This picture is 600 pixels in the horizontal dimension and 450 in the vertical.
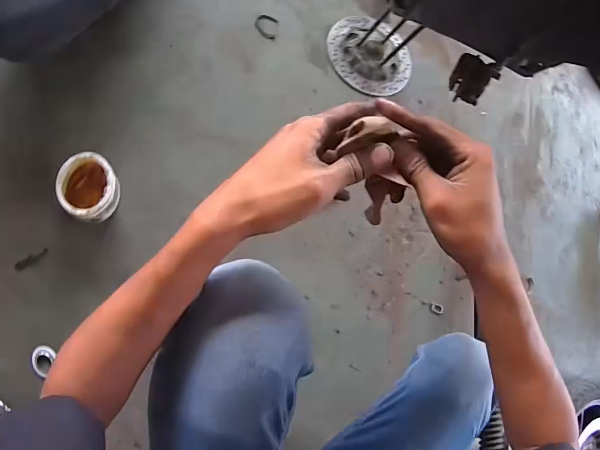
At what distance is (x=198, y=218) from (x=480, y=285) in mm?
228

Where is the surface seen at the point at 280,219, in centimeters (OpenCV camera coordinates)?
(-1.3, -0.4, 27.9)

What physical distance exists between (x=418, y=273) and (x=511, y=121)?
21.52 inches

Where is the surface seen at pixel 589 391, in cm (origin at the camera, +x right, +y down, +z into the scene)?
(81.9, 50.5, 89.0)

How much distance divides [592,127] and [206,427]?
4.859 ft

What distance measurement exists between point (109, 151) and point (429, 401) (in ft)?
2.193

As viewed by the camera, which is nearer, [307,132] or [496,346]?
[307,132]

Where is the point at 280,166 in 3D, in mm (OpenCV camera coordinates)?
(-14, -40, 281)

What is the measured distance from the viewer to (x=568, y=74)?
1124 millimetres

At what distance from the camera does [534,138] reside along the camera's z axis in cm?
102.2

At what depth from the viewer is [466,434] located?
47.3cm

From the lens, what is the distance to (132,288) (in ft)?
0.947

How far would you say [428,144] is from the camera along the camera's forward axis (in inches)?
12.07

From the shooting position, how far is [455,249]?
300mm

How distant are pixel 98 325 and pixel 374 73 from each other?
2.560 feet

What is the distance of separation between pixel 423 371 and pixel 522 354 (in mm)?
225

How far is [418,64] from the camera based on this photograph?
35.54 inches

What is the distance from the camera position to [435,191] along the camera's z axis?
295 millimetres

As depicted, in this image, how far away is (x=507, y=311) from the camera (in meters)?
0.302
